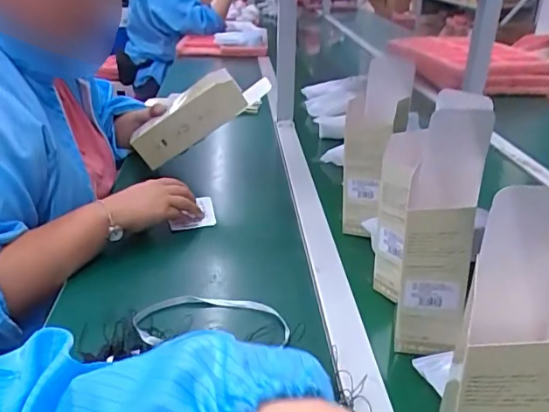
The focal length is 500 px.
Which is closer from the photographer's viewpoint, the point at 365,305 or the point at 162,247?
the point at 365,305

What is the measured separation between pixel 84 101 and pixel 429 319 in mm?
697

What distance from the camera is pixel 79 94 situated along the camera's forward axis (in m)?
0.879

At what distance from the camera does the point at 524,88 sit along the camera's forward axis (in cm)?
167.5

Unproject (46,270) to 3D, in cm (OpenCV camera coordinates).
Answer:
(-29.9, 8.4, 65.2)

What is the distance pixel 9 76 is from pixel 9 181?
15.9 centimetres

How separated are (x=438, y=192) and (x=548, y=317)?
20.1cm

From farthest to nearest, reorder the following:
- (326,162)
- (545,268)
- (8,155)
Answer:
(326,162), (8,155), (545,268)

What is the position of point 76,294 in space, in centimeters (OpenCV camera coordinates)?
(-26.4, 11.8, 66.3)

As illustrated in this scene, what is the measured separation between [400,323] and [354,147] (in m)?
0.280

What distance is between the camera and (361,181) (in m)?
0.711

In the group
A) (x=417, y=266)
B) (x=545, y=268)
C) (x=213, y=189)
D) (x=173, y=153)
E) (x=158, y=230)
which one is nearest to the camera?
(x=545, y=268)

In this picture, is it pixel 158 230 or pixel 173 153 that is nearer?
pixel 158 230

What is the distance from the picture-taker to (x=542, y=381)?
0.300 m

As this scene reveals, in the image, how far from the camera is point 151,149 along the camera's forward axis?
834 millimetres

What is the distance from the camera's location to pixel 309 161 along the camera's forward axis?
124.0cm

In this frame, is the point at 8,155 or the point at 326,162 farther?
the point at 326,162

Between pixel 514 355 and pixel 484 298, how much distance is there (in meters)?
0.059

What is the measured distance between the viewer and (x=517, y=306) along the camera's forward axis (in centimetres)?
34.7

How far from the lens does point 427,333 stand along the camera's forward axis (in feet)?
1.643

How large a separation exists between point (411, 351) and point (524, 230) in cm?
23.6

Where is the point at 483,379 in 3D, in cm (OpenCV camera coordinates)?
(12.6, 10.4, 29.8)

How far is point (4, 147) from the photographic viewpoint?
614mm
